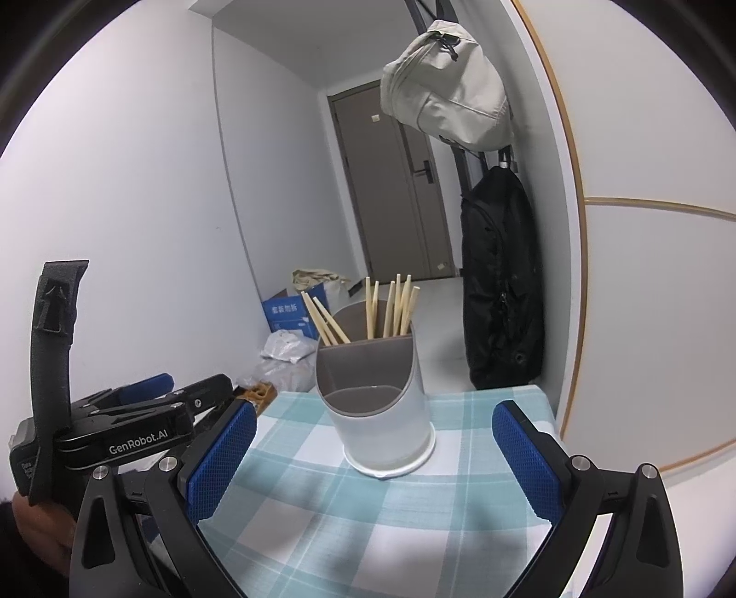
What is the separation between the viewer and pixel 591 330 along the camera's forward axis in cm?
29.8

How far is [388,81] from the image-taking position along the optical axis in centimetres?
33.3

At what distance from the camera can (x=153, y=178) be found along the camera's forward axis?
32.48 inches

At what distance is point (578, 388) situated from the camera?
13.17 inches

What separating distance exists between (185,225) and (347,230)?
5.644 ft

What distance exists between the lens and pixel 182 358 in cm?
99.9

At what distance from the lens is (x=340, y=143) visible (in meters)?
2.305

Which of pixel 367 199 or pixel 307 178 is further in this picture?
pixel 367 199

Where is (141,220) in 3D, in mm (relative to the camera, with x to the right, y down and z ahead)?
(-955, -402, 803)

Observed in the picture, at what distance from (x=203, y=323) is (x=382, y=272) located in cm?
191.3

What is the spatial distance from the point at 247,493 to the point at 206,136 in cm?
159.2

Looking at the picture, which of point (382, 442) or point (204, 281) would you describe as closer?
point (382, 442)

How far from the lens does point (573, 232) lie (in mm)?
264

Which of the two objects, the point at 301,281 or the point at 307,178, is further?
the point at 307,178

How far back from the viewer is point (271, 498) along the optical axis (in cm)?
27.5

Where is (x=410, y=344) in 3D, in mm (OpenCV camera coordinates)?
(34, 26, 287)

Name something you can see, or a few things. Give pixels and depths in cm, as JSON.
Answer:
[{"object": "white utensil holder", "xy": [382, 409], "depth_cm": 24.9}, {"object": "teal checked tablecloth", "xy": [349, 520], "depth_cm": 23.9}]

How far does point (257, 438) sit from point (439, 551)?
0.316 m
